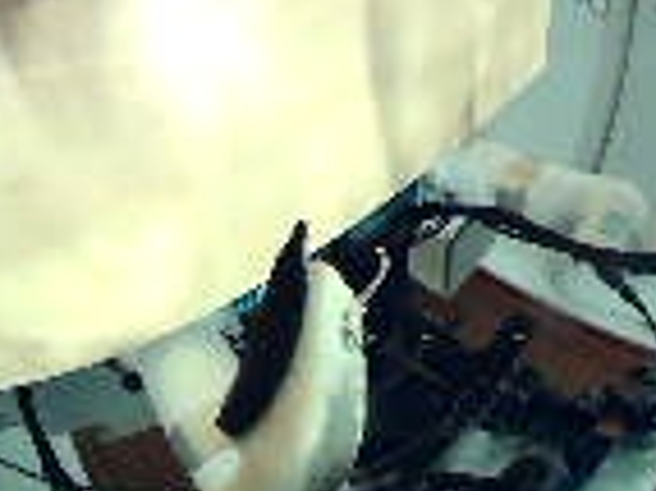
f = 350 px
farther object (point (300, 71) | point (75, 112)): Point (300, 71)
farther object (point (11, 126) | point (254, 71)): Point (254, 71)
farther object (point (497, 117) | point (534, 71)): Point (497, 117)
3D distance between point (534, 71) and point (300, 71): 59.8 cm
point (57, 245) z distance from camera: 21.1 cm
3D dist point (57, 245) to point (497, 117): 142.9 cm
